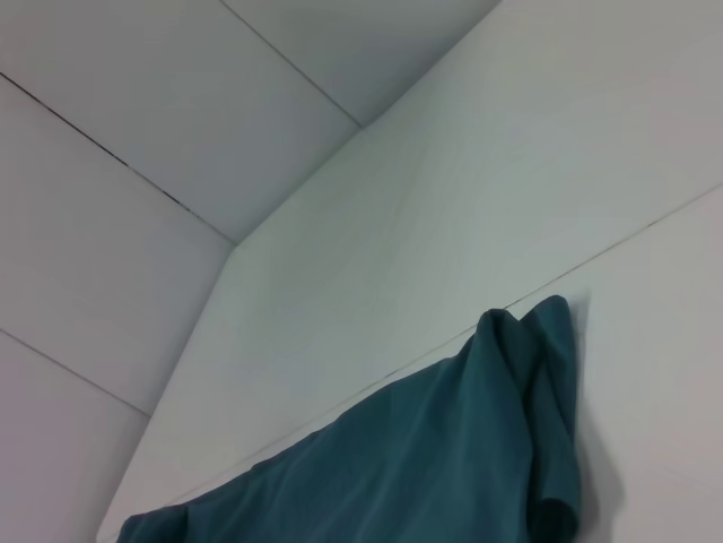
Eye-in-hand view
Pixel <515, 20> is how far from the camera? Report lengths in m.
Its depth is about 0.810 m.
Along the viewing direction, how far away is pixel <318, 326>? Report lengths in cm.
The camera is 72.4 cm from pixel <318, 326>.
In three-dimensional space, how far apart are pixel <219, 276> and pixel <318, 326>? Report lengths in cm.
~59.1 cm
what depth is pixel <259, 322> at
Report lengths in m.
0.900 m, roughly.
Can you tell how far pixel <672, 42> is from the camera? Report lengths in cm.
Close to 50.2 cm.
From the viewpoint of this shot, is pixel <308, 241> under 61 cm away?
No.
